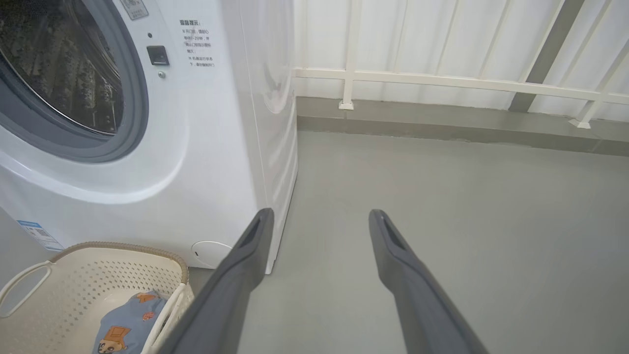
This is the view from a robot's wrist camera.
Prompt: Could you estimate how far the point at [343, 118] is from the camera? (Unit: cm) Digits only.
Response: 108.8

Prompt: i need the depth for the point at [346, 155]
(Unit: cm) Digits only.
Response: 97.7

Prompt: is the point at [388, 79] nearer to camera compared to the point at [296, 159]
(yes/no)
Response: No

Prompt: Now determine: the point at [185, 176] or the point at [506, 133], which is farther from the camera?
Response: point at [506, 133]

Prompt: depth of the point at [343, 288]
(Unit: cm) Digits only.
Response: 54.6

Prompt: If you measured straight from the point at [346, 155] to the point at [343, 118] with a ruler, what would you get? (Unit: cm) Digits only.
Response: 21.3

